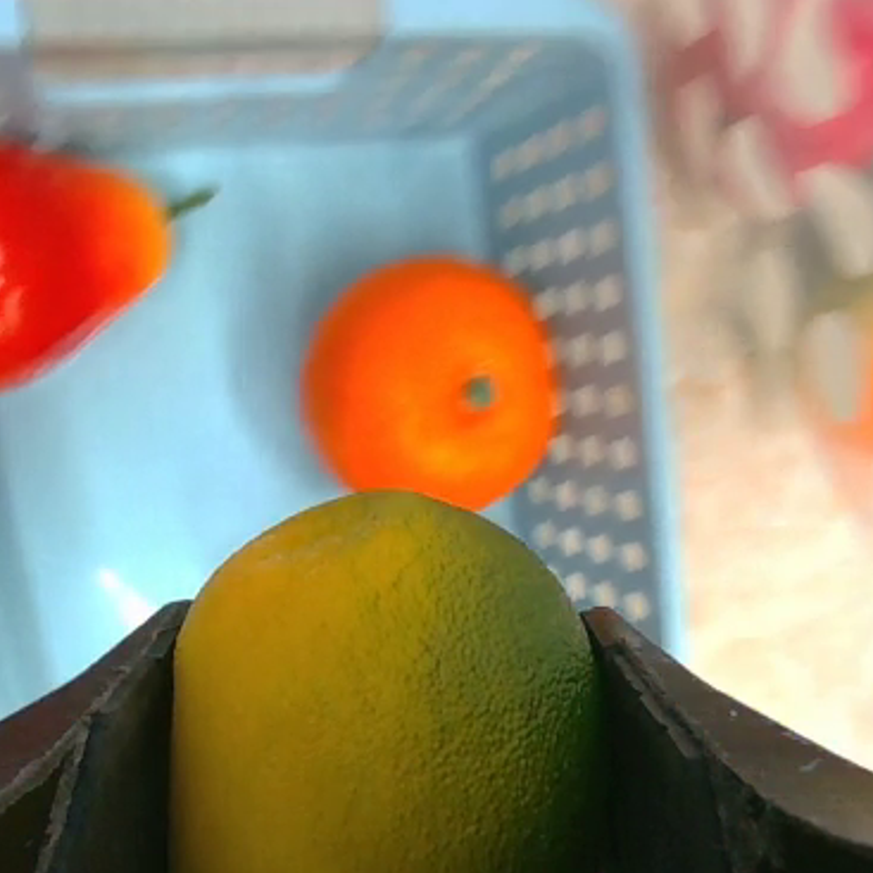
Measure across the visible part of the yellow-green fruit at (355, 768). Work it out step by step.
True span: about 5.3 cm
Opposite edges: (171, 765), (604, 773)
Span in pixels = sqrt((604 - 171)^2 + (773 - 765)^2) = 433 px
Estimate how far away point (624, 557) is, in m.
0.273
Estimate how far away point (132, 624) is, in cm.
28.6
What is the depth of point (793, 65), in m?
0.334
